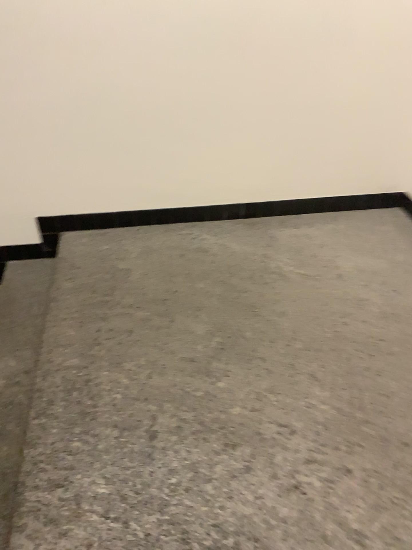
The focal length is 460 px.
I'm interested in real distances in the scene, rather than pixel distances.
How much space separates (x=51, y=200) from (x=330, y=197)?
151 centimetres

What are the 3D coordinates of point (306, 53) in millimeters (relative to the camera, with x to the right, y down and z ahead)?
(462, -976, 2076)

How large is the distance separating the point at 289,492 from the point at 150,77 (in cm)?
171

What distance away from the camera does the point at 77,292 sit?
2.00 meters

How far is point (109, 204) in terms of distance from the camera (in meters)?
2.37

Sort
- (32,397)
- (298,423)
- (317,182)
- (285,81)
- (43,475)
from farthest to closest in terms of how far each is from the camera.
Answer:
(317,182), (285,81), (32,397), (298,423), (43,475)

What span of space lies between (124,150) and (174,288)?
28.3 inches

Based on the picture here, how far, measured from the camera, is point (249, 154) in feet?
7.68

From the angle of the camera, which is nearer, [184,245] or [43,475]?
[43,475]

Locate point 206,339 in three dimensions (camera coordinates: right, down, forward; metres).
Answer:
(0.00, 0.28, 1.79)

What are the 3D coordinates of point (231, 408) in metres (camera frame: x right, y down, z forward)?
(0.09, 0.47, 1.54)

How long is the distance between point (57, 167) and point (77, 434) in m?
1.28

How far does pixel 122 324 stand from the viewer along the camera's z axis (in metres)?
1.85

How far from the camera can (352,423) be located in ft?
4.94

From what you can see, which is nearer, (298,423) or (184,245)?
(298,423)

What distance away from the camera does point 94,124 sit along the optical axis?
6.89 ft

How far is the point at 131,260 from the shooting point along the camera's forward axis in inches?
86.3

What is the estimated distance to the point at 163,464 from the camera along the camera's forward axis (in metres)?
1.39

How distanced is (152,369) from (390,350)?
915mm

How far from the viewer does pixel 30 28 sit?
5.99 feet

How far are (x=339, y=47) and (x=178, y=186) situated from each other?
996 mm

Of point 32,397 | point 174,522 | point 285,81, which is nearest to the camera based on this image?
point 174,522

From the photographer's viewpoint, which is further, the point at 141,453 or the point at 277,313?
the point at 277,313
